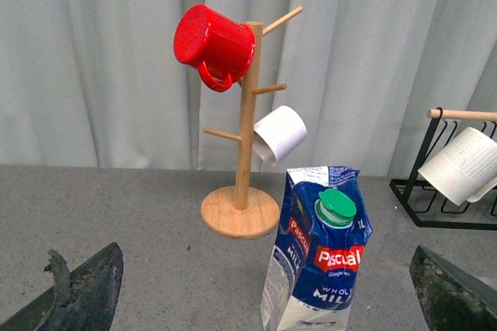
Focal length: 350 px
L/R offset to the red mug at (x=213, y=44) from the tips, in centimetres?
left by 2.9 centimetres
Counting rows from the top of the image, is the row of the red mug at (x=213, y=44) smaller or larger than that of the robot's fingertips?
smaller
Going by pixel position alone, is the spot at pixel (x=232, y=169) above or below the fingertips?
above
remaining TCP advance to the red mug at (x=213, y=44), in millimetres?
322 millimetres
